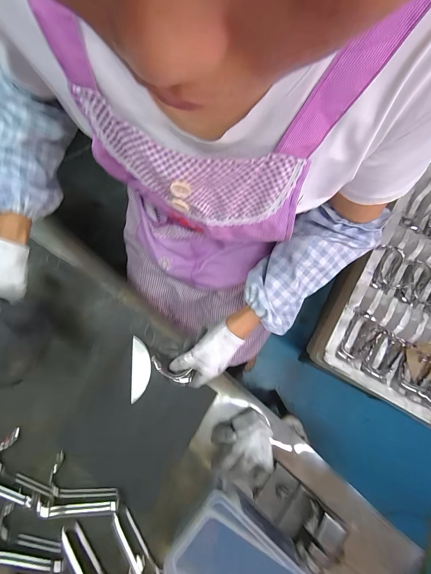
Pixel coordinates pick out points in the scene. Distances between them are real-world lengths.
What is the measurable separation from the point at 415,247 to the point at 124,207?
1385 mm

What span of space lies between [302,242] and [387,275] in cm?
36.1

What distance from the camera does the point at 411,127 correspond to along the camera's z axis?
0.203m

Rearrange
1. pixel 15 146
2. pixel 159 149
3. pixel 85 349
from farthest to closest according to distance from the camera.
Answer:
pixel 85 349 → pixel 15 146 → pixel 159 149

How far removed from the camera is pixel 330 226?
36.0 cm

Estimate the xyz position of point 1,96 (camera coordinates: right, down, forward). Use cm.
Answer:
(-28.8, -25.7, 35.0)

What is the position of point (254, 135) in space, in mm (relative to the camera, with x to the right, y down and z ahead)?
(33, -128, 220)

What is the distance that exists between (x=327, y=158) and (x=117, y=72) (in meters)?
0.189

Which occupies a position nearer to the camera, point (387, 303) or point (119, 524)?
point (119, 524)

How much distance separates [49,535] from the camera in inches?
16.31

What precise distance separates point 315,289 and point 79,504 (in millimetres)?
471

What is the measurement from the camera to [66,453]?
1.364 feet

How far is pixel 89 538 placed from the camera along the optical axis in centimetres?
39.3

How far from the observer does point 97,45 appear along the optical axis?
0.196 metres

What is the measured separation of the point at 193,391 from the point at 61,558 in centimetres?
29.7

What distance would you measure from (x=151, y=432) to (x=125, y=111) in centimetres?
43.8

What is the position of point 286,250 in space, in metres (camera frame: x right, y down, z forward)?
(0.107, -0.055, 0.396)

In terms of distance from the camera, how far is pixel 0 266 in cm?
35.3

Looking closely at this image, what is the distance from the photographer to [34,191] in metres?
0.373

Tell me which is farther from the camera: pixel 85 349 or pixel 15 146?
pixel 85 349

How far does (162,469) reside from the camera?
414 mm

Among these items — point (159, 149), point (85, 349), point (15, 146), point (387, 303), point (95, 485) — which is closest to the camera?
point (159, 149)

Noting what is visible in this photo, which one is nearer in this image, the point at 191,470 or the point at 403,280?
the point at 191,470
